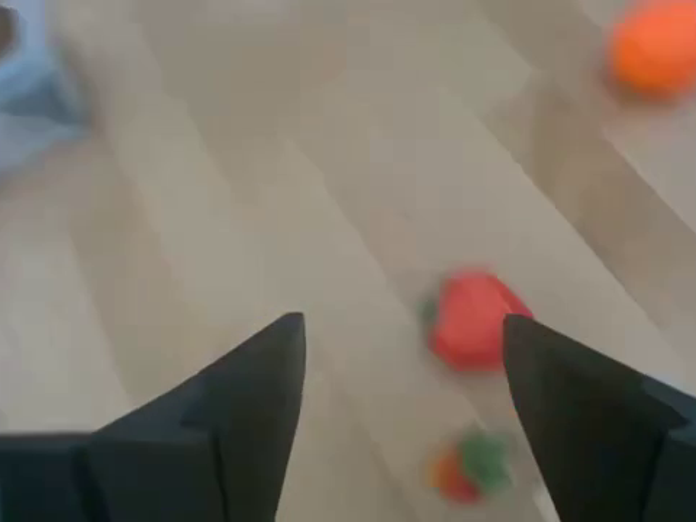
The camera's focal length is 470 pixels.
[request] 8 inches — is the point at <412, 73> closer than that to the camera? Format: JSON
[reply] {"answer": false}
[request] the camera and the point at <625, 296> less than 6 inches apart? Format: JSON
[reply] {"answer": false}
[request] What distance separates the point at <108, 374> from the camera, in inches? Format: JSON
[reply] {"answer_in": 9.7}
